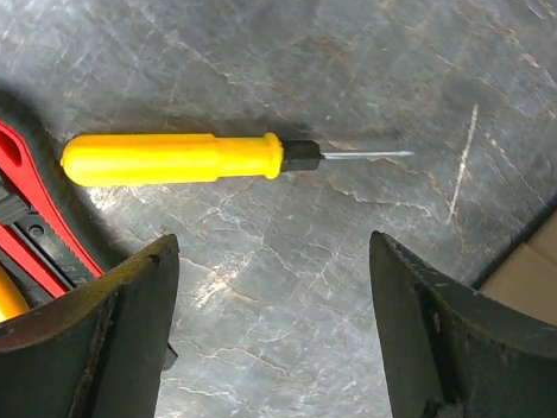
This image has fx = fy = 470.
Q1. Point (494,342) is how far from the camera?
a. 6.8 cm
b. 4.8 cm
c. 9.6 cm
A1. a. 6.8 cm

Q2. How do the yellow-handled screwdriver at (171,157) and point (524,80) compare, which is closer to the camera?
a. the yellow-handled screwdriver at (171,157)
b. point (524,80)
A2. a. the yellow-handled screwdriver at (171,157)

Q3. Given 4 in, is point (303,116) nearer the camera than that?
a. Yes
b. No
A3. b. No

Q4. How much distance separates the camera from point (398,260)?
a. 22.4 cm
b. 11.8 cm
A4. b. 11.8 cm

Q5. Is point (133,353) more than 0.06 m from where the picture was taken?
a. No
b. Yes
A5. b. Yes

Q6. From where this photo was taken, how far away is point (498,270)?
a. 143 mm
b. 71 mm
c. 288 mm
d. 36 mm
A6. c. 288 mm

